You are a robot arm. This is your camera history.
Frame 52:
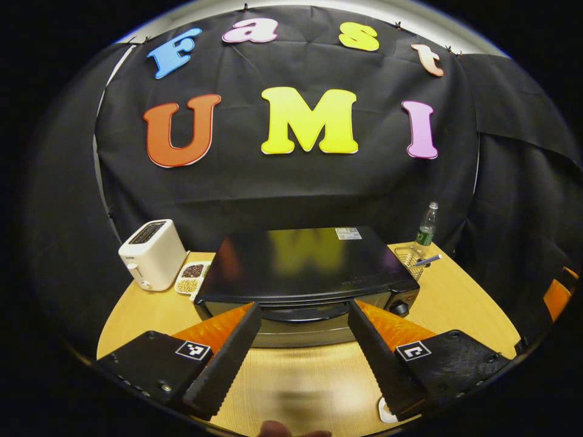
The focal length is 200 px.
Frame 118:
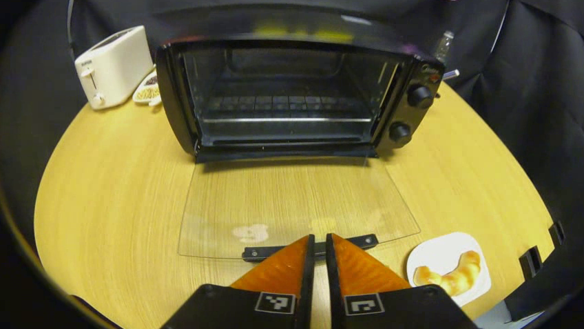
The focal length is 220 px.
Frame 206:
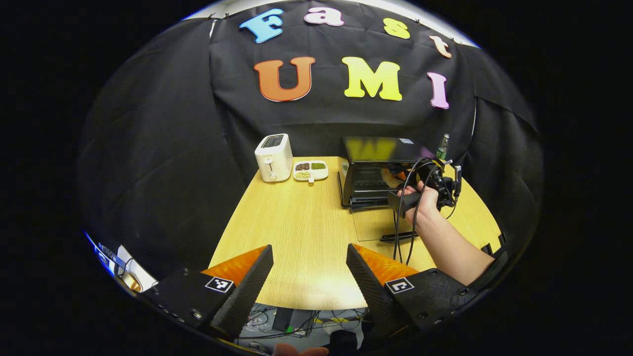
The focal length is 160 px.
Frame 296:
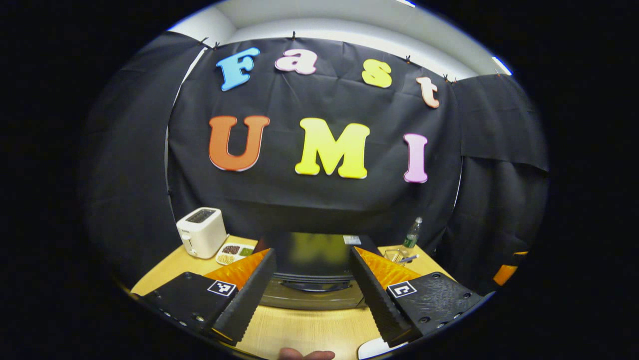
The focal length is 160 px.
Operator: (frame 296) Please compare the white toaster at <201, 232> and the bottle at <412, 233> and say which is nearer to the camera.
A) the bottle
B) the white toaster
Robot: B
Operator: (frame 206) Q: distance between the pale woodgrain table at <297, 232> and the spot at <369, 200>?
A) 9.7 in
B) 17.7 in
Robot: A
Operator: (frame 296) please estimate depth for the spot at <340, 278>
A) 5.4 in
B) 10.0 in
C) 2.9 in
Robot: B
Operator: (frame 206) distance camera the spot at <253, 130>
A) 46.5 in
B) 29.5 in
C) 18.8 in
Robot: B
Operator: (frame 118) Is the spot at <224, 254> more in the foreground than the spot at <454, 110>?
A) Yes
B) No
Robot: A
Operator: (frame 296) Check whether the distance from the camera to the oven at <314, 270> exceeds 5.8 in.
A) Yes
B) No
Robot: A
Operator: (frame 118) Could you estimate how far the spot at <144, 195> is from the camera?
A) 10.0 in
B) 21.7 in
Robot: A
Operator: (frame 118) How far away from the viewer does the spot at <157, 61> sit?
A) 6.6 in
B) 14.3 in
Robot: A
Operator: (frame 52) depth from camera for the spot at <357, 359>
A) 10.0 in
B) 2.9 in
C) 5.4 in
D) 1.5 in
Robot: A
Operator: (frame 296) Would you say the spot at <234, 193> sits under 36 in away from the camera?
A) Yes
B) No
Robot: A
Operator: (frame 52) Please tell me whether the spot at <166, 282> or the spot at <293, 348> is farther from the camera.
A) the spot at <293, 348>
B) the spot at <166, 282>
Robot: B
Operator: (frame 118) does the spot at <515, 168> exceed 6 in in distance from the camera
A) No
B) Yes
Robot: B
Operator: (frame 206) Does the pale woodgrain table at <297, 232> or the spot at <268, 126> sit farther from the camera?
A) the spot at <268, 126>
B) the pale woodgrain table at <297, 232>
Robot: A
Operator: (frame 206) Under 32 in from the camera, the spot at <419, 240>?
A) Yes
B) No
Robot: A
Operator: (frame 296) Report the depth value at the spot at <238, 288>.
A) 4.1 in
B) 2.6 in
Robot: B
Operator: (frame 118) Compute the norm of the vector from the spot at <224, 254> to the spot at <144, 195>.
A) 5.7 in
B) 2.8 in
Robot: A
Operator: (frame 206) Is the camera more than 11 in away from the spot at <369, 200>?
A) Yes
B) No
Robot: A
